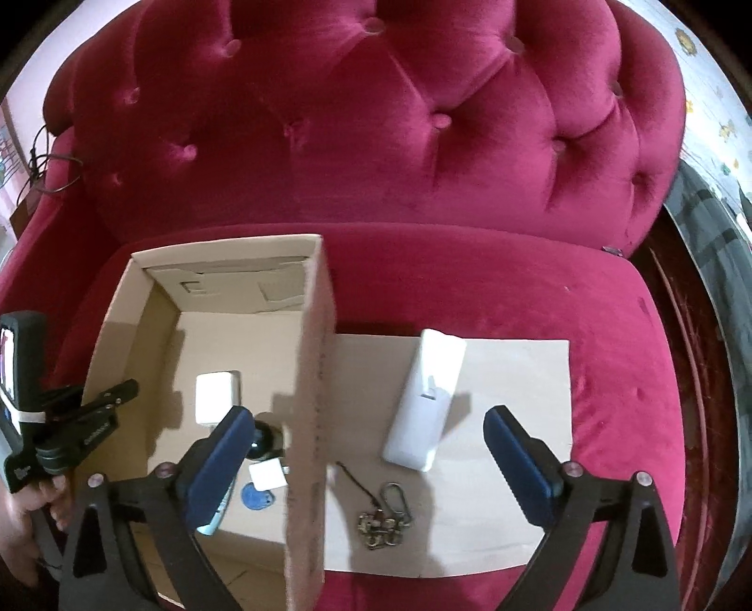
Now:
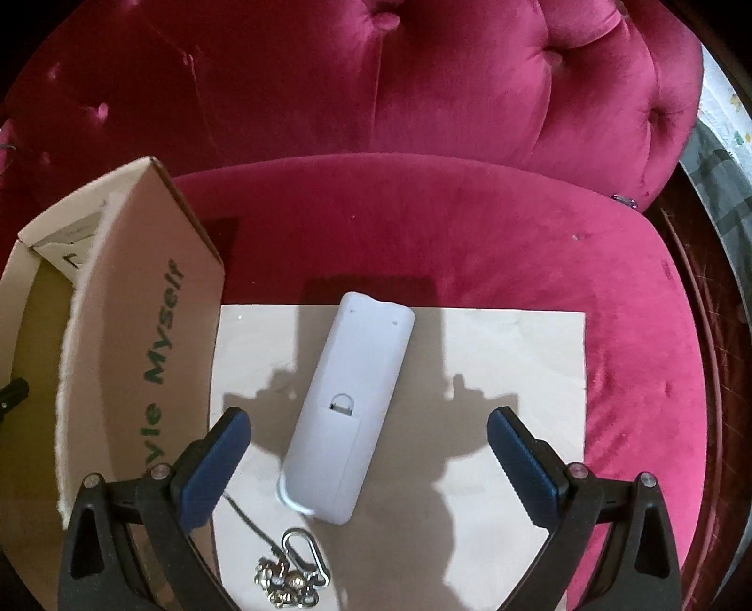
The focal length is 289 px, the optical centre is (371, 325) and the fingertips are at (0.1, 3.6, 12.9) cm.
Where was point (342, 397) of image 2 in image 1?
[429, 390]
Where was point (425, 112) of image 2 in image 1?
[465, 193]
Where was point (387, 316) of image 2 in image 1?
[451, 344]
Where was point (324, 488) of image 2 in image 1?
[415, 447]
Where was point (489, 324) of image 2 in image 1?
[508, 348]
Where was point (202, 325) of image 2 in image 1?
[330, 347]
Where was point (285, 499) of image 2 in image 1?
[387, 459]
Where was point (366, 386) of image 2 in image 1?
[442, 384]
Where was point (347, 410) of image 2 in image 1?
[432, 397]
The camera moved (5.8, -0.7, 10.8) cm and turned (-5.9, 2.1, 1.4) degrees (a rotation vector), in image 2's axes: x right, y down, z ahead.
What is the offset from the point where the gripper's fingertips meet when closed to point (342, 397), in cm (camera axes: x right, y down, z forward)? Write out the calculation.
Match in image 1: (429, 390)
Lens distortion: small
With the camera's turn undone = (429, 390) rotated by (5.9, -2.1, -1.4) degrees = (418, 358)
Disparity in x = 418 - 342 = 76 px
Pixels from centre = 418 - 371 = 47 px
Depth = (focal length * move right - pixels from centre * move ahead) / disparity = (289 * 5.8 - 47 * 10.8) / 76 = (1676.2 - 507.6) / 76 = 1168.6 / 76 = 15.4 cm
Right of the camera ~ -1.6 cm
Down from the camera ~ 4.0 cm
From the fingertips = (right, down, depth) - fingertips = (-1.6, 4.0, 15.4) - (0.1, 3.6, 12.9) = (-1.7, 0.4, 2.5) cm
Would closing now pinch that exact spot? no
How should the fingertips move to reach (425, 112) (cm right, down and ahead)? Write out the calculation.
Match in image 1: (465, 193)
Lens distortion: too large to triangulate
Estimated depth ~ 22.4 cm
Right of the camera ~ 5.3 cm
Down from the camera ~ -21.0 cm
From the fingertips = (right, down, depth) - fingertips = (5.3, -21.0, 22.4) - (0.1, 3.6, 12.9) = (5.2, -24.6, 9.5) cm
Would closing now pinch that exact spot? no
